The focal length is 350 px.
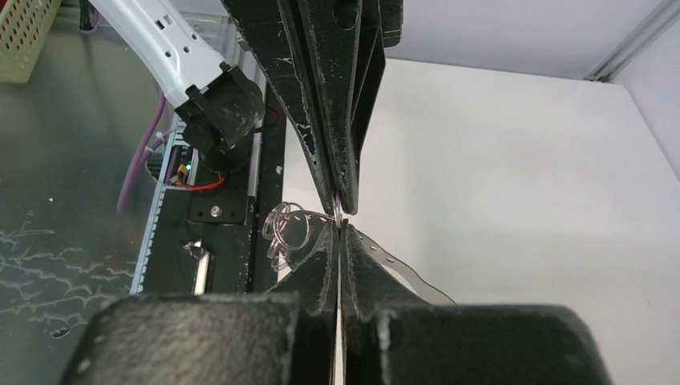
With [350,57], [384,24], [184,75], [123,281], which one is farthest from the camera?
[123,281]

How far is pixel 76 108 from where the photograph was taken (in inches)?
19.24

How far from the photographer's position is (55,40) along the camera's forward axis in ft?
1.774

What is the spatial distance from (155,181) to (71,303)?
166 millimetres

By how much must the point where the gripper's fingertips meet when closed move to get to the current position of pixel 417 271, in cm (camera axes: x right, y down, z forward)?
(10.0, 8.8, 31.0)

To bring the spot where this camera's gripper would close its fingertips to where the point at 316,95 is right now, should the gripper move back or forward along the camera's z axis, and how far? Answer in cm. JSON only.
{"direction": "back", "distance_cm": 2.7}

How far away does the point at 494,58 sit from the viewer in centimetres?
73.2

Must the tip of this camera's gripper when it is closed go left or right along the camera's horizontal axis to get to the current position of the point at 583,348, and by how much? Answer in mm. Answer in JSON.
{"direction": "right", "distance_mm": 23}

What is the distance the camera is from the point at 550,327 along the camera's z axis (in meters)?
0.032

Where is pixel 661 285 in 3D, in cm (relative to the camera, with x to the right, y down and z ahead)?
(47.0, 13.8, 50.6)

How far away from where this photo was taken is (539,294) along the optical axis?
0.470m

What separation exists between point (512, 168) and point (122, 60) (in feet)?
2.146

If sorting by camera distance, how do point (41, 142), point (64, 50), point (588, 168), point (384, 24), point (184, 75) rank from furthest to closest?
point (588, 168), point (64, 50), point (41, 142), point (184, 75), point (384, 24)

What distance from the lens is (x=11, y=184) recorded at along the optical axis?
423mm

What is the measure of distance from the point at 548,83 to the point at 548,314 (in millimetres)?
801

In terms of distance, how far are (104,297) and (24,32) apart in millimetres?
408

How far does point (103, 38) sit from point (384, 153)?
49.6cm

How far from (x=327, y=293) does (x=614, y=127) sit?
2.600ft

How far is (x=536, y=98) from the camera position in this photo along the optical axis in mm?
661

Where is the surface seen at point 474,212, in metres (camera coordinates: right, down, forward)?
(0.197, 0.031, 0.517)

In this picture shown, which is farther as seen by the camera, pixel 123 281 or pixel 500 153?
pixel 500 153

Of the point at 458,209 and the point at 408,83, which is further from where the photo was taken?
the point at 408,83

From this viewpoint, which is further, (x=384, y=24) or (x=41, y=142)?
(x=41, y=142)

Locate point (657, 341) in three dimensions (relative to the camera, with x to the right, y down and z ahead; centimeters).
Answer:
(42.6, 20.1, 46.4)

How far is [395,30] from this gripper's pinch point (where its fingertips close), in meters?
0.095

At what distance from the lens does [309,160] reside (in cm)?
13.7

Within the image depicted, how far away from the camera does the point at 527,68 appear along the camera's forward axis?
29.71 inches
